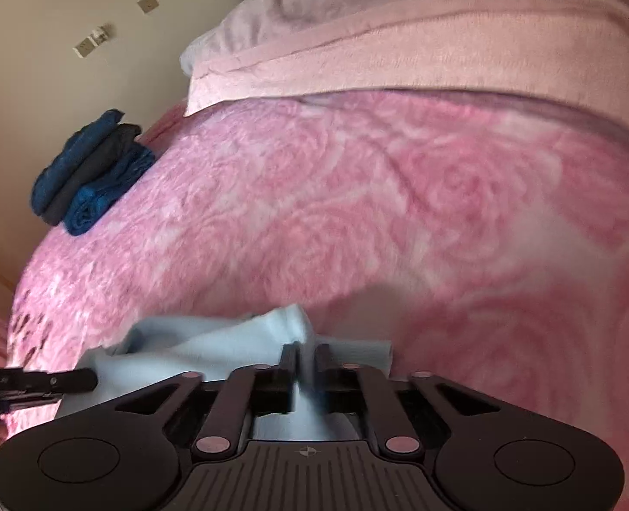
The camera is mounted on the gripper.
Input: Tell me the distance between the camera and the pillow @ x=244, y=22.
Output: 17.2 inches.
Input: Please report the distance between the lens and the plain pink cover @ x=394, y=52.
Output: 11.0 inches.
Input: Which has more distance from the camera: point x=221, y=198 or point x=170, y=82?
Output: Point x=170, y=82.
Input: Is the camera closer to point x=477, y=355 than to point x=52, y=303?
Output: Yes.
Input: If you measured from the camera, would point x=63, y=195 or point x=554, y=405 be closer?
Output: Point x=554, y=405.
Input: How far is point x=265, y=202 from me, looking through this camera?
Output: 12.3 inches.
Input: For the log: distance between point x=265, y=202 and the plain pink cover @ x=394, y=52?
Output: 8.2 inches.
